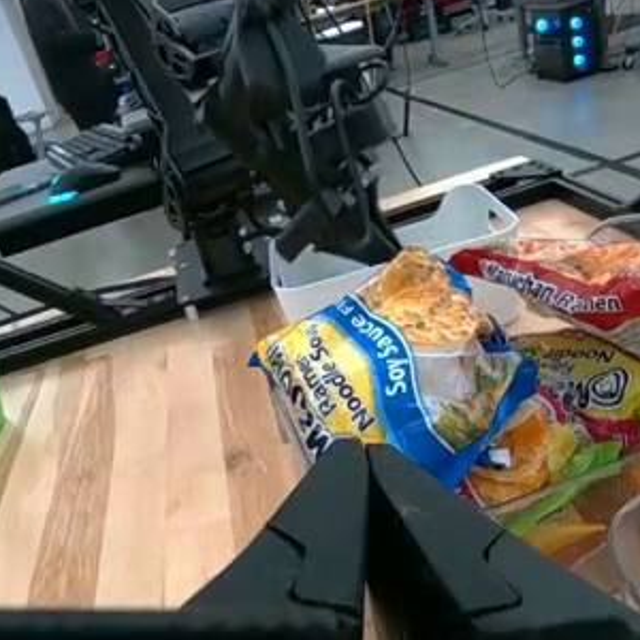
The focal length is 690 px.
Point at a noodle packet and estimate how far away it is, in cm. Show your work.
Pixel: (397, 372)
Edge pixels: (303, 447), (496, 326)
Size in pixels = sqrt((496 - 303)^2 + (447 - 326)^2) = 228 px
Actual size ≈ 9.7 cm
Depth = focal length * actual size / size in pixels = 690 * 9.7 / 228 = 29.4 cm
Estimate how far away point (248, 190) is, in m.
0.712
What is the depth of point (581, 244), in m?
0.332
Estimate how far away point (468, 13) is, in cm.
604.5
